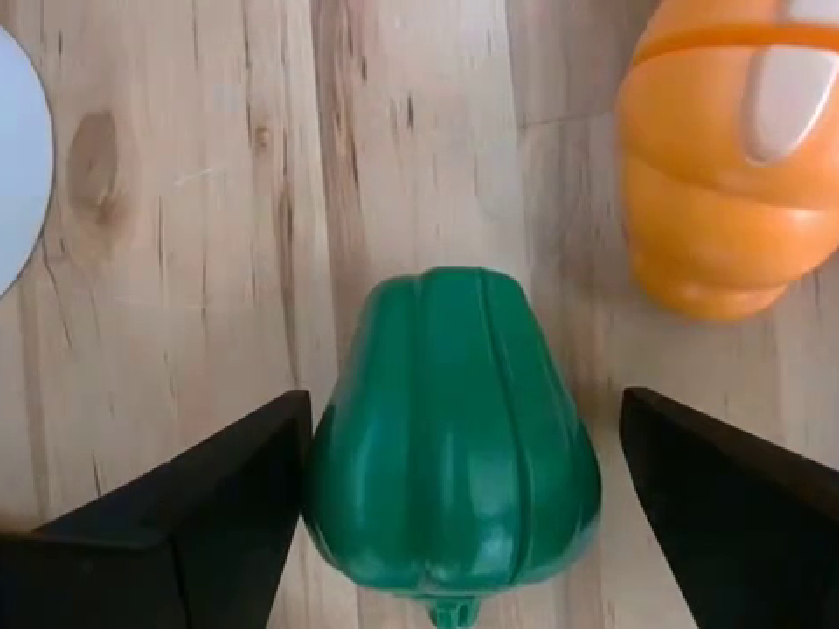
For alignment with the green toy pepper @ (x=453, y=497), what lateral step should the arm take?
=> 0.2 inches left
